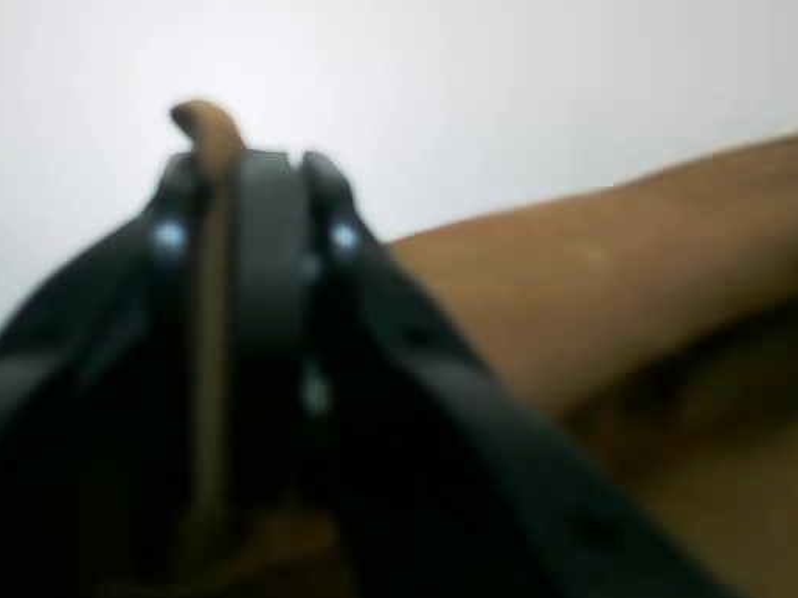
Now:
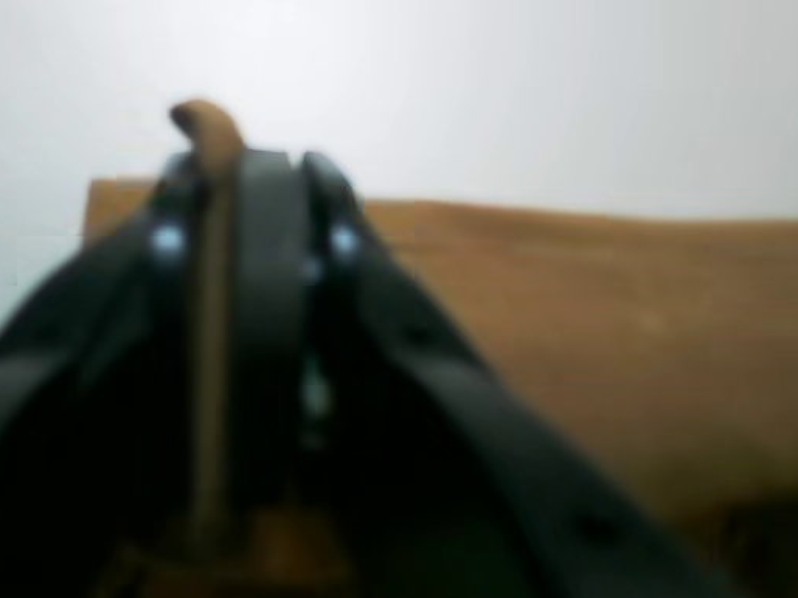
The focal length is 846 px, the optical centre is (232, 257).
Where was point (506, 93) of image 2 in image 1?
hidden
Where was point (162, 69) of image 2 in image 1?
hidden
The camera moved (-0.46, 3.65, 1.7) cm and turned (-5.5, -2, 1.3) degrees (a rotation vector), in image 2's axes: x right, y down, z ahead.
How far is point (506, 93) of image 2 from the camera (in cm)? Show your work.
In image 1: hidden, so can't triangulate
Estimated depth ≈ 18.0 cm
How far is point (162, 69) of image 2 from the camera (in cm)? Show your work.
In image 1: hidden, so can't triangulate
Estimated depth ≈ 18.5 cm
